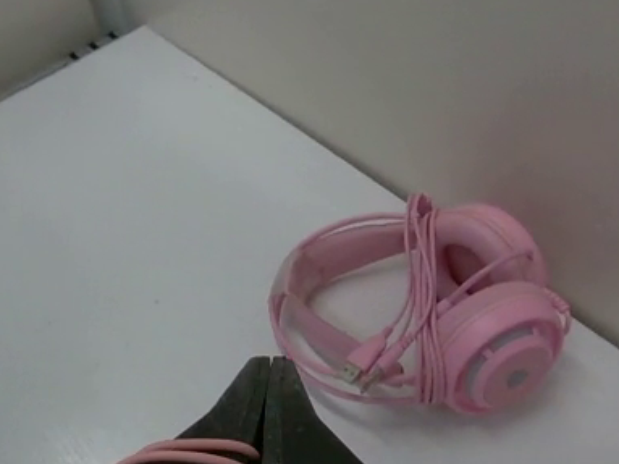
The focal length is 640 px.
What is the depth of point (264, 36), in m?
0.616
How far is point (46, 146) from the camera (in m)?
0.674
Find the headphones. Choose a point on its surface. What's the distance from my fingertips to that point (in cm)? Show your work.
Where the fingertips would meet: pixel (270, 372), depth ~ 14.9 cm
Headphones: pixel (487, 327), depth ~ 41.2 cm
Ahead = object depth - fingertip depth = 41.2 - 14.9 = 26.3 cm
Right of the fingertips ~ 13.0 cm
Down from the fingertips ~ 0.4 cm
Distance = sqrt(ahead**2 + right**2 + down**2) = sqrt(26.3**2 + 13.0**2 + 0.4**2) = 29.3 cm
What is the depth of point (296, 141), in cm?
65.9
